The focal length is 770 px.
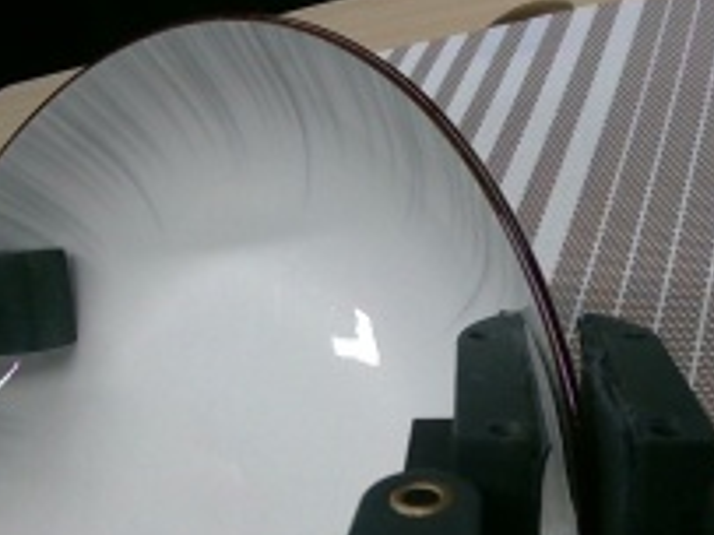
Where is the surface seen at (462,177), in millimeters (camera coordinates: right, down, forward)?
(16, -14, 117)

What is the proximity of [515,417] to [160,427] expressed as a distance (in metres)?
0.13

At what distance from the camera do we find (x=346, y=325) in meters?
0.16

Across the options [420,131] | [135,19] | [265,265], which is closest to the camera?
[420,131]

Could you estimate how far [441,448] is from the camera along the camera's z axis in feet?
0.27

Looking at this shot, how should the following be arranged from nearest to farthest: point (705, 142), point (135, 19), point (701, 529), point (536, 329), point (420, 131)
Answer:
point (701, 529) → point (536, 329) → point (420, 131) → point (705, 142) → point (135, 19)

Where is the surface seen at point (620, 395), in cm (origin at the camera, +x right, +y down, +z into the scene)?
(2.8, 1.4, 7.8)

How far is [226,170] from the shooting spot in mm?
178

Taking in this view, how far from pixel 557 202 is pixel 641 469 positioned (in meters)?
0.20

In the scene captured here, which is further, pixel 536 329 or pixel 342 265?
pixel 342 265

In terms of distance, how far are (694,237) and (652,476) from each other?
170 millimetres

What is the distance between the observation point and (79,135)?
18.6 cm

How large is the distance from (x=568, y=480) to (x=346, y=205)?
90 mm

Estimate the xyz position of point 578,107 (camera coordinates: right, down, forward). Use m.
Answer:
(0.087, -0.063, 0.294)

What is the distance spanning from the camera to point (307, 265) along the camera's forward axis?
17.1 centimetres

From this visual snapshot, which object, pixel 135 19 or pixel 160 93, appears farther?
pixel 135 19

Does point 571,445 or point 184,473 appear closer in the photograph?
point 571,445

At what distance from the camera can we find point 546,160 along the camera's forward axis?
11.10 inches

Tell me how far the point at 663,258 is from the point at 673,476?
165 millimetres

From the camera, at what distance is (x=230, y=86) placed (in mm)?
165

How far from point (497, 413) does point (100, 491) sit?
145 mm

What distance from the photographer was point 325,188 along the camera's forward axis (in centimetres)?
16.4

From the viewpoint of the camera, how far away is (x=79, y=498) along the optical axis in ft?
0.64
